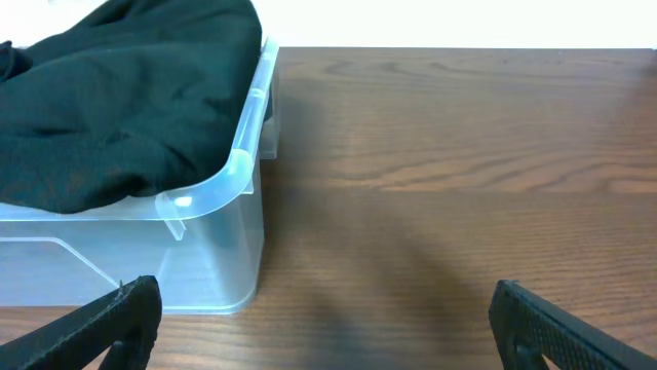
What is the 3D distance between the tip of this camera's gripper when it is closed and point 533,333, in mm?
52

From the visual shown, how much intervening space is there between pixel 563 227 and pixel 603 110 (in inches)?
9.30

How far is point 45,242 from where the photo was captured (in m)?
0.17

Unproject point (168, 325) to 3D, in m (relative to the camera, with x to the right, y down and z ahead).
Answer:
(-0.106, 0.096, 0.225)

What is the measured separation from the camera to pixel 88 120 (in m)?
0.17

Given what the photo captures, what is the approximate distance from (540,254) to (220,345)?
0.815ft

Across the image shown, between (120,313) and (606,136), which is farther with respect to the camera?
(606,136)

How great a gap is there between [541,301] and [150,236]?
16.6 centimetres

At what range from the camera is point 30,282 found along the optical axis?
21.2 cm

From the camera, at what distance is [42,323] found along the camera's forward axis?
22.6 centimetres

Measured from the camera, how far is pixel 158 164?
0.467ft

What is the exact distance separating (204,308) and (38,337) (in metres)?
0.19

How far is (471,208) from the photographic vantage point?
0.977ft

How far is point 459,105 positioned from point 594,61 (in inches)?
11.08

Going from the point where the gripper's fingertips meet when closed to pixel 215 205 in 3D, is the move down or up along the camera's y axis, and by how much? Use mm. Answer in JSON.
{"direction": "up", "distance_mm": 26}

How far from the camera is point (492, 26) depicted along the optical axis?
1.744 ft

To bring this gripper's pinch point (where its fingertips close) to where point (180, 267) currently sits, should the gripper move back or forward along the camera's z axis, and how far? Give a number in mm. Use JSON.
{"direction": "forward", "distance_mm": 99}

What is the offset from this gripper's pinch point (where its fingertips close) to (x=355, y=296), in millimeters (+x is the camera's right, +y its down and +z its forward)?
(22, 46, 144)

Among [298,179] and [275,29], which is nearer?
[298,179]

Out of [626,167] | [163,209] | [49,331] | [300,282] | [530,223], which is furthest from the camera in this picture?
[626,167]

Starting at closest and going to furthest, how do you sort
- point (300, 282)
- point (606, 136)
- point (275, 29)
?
point (300, 282) → point (606, 136) → point (275, 29)

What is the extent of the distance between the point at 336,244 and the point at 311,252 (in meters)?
0.02

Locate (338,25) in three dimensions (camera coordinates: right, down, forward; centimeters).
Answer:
(2.1, -25.6, 53.6)

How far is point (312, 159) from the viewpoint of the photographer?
1.140ft

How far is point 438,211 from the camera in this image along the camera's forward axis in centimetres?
29.5

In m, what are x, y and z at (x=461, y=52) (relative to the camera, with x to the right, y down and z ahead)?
(0.221, -0.213, 0.540)

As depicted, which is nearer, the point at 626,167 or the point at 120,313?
the point at 120,313
